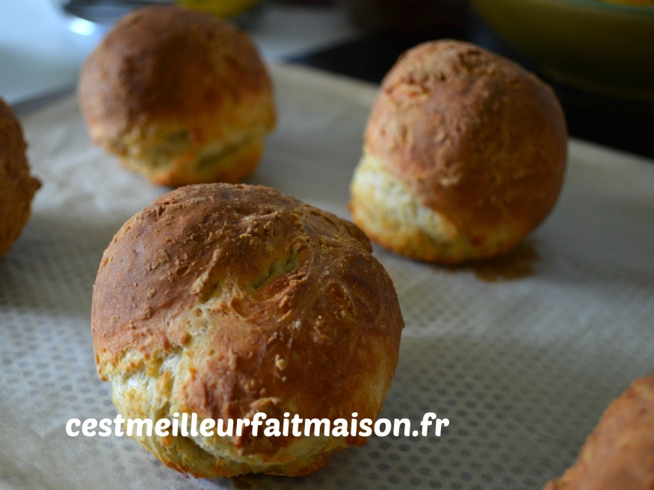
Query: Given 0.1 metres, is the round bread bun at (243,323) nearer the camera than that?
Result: No
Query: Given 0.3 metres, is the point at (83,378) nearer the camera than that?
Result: No
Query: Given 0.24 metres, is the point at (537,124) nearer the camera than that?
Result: No
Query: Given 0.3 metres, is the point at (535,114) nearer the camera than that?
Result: No
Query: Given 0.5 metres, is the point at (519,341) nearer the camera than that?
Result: Yes
